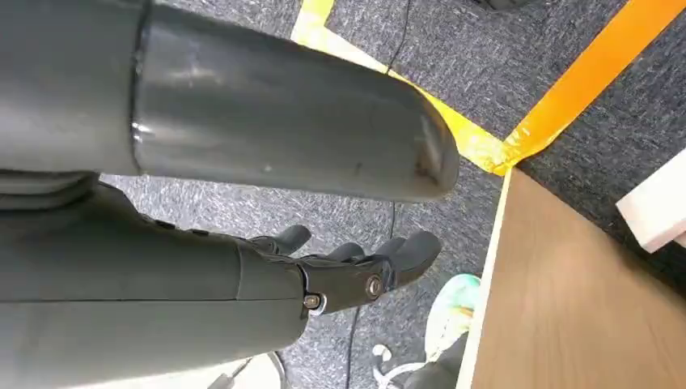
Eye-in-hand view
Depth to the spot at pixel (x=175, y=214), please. It's 108.1 centimeters away.
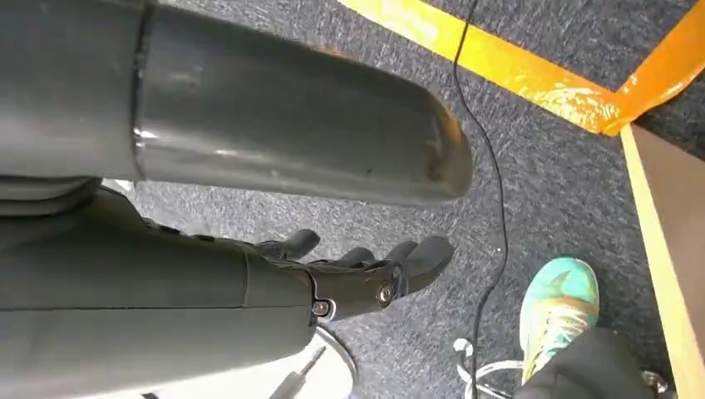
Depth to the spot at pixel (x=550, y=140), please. It's 56.2 centimeters away.
